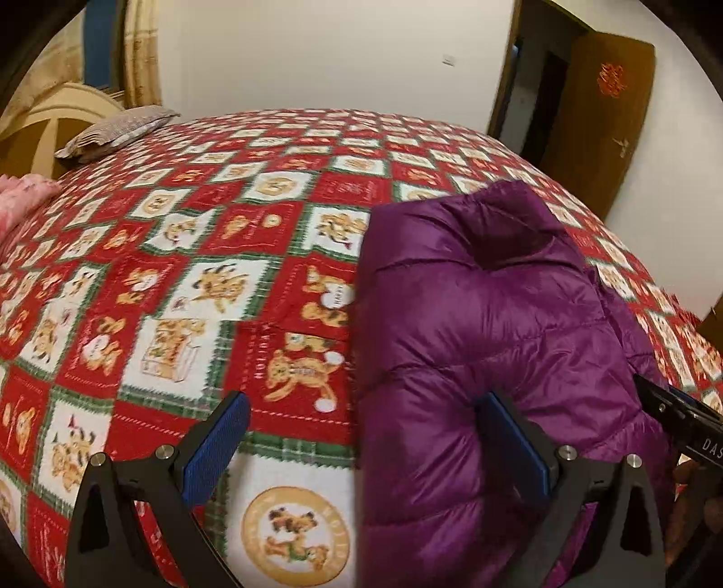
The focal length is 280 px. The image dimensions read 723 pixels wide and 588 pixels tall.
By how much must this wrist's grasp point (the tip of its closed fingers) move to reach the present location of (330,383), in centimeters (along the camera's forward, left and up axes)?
(2.5, 1.9, -0.6)

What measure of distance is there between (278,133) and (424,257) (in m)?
0.62

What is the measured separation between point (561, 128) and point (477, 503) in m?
2.97

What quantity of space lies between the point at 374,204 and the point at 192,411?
0.28 m

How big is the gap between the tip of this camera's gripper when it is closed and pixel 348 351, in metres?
0.04

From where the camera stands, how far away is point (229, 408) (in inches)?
3.62

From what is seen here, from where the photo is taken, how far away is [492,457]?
8.4 centimetres

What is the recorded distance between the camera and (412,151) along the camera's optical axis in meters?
0.51

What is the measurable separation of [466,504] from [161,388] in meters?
0.17

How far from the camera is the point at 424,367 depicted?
10.8cm

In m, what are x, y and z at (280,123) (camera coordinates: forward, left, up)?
(0.649, 0.244, 0.545)

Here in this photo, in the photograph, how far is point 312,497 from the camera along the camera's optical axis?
111 mm

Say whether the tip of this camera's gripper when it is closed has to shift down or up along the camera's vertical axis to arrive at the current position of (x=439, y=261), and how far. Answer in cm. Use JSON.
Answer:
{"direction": "up", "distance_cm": 6.0}

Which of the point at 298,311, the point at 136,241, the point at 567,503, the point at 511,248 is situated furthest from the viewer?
the point at 136,241

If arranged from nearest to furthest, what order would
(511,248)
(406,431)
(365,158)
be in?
(406,431) < (511,248) < (365,158)

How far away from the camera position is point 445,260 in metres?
0.14

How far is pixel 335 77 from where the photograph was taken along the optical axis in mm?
1353

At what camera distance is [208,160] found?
40.8cm

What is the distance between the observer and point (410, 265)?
137 millimetres

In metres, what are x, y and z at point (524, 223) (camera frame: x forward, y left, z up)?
(0.153, -0.103, 0.057)

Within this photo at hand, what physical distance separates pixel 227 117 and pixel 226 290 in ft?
3.54

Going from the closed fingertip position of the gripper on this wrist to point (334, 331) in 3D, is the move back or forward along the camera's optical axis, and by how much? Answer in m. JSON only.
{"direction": "forward", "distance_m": 0.051}

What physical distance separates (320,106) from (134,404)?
200.0 centimetres

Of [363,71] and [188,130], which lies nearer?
[188,130]

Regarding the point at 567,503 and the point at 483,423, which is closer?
the point at 567,503

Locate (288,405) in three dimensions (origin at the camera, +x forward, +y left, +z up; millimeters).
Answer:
(143, 42, -52)

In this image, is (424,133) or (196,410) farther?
(424,133)
